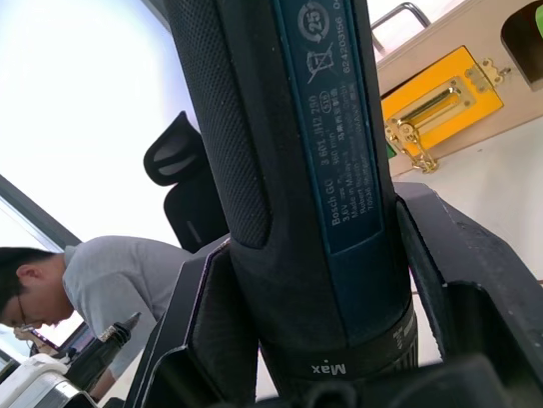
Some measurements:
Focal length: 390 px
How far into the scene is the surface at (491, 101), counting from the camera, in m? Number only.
0.339
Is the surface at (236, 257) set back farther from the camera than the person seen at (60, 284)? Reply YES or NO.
NO
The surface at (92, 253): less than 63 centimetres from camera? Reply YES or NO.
NO
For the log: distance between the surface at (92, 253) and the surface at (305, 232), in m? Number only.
0.978
